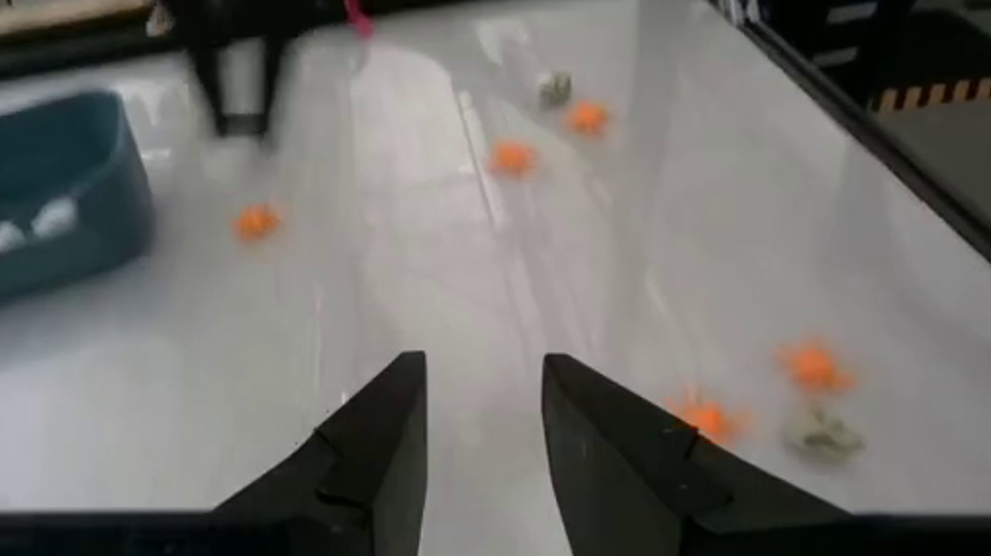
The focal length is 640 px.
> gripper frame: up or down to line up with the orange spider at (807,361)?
down
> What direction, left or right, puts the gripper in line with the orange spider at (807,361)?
right
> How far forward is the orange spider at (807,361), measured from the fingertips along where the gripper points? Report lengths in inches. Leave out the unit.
5.1
